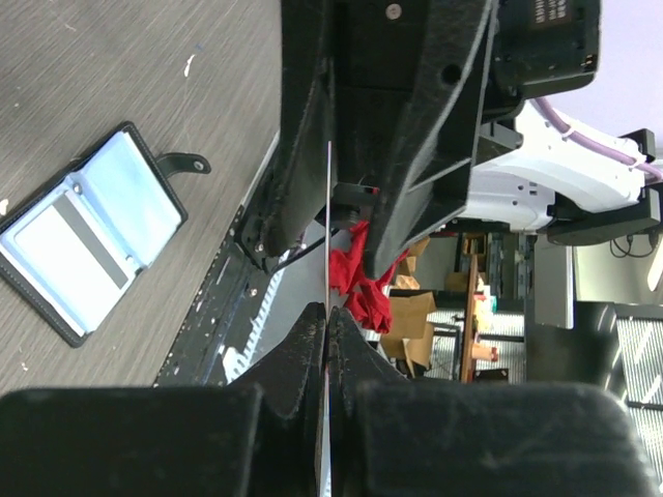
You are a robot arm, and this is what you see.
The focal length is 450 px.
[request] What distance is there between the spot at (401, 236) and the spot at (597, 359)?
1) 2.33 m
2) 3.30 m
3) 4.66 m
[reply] 2
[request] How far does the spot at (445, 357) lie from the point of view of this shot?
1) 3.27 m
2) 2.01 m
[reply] 1
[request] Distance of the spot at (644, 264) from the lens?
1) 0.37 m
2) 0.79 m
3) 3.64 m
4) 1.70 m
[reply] 3
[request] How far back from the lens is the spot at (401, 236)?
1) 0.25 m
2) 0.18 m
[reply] 2
